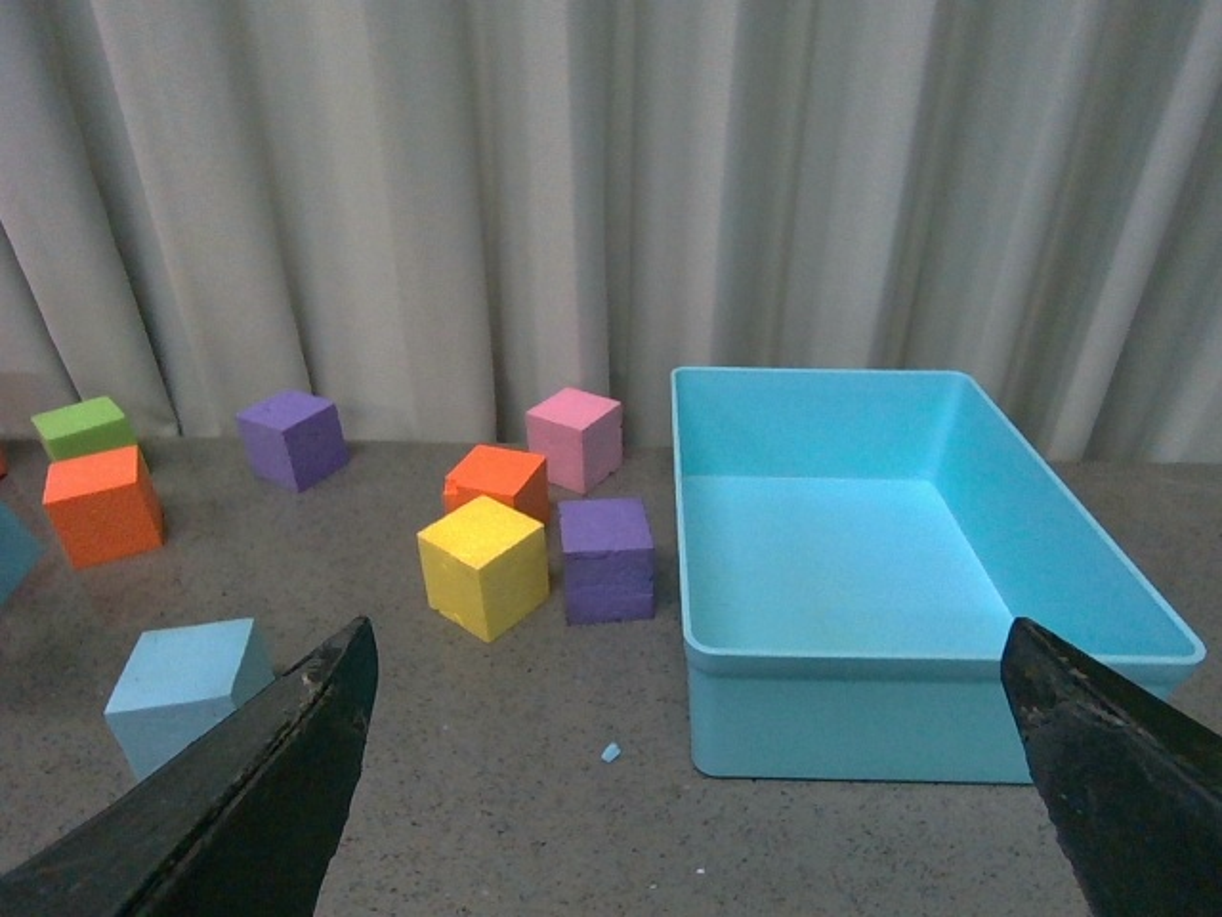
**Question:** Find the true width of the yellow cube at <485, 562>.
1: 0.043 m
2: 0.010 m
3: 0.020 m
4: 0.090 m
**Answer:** 4

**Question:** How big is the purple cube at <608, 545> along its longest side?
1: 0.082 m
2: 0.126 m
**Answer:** 1

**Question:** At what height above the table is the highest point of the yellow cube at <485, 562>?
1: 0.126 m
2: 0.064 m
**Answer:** 2

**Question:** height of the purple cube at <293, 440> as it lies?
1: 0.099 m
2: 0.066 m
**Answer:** 2

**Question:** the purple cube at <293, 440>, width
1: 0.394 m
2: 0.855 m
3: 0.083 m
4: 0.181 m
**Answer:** 3

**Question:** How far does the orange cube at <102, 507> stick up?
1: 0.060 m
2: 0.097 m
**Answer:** 1

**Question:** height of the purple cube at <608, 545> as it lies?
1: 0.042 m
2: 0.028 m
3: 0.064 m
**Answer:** 3

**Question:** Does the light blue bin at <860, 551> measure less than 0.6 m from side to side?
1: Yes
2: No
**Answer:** 1

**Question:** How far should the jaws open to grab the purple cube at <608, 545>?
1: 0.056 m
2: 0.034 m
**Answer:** 1

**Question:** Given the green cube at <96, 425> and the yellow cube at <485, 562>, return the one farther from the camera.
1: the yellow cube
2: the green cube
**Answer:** 2

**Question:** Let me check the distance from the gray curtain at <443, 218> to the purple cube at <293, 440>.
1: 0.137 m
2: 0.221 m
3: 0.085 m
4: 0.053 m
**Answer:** 2

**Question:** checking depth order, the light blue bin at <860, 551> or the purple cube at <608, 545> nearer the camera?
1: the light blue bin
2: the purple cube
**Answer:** 2

